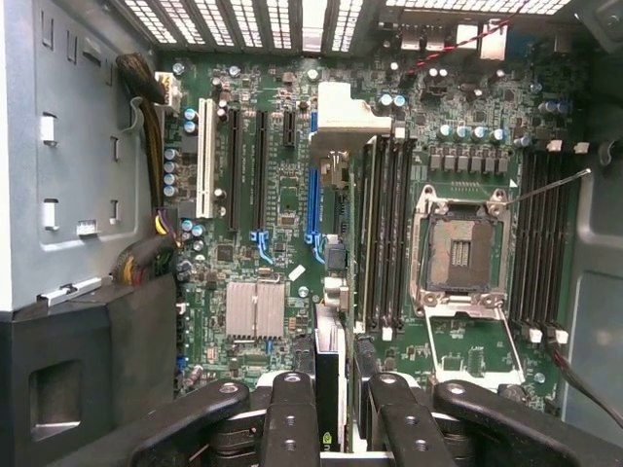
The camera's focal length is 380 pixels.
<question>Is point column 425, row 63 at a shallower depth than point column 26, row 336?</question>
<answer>No</answer>
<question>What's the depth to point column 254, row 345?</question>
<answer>30.1 cm</answer>
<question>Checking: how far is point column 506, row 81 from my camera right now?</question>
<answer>28.9 cm</answer>
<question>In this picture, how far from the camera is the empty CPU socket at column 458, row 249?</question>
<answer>29.8 cm</answer>
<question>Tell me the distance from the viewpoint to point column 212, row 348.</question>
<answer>30.0 cm</answer>
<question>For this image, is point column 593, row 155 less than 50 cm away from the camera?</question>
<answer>Yes</answer>
